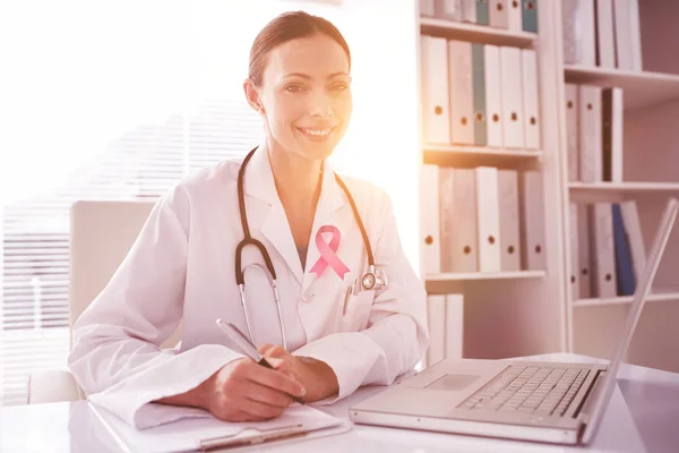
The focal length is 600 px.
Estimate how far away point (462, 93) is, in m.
1.93
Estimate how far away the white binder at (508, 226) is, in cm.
198.7
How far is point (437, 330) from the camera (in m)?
1.90
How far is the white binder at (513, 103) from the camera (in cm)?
199.8
